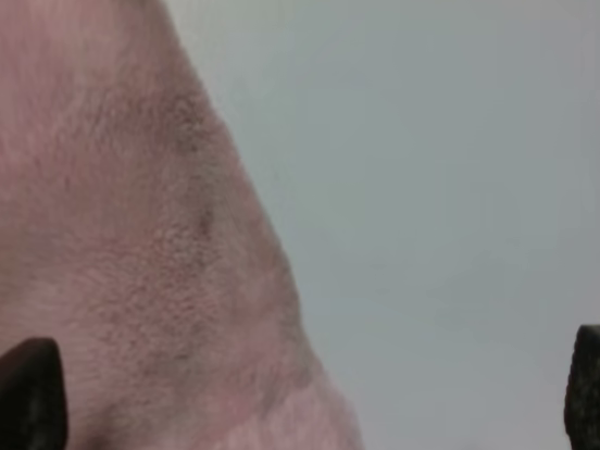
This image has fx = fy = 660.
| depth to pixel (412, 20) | 216 mm |
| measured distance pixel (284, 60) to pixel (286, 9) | 16 mm |
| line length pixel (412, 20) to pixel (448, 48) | 15 mm |
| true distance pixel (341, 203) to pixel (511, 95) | 75 mm |
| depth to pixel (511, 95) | 226 mm |
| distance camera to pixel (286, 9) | 200 mm |
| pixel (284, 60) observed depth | 198 mm |
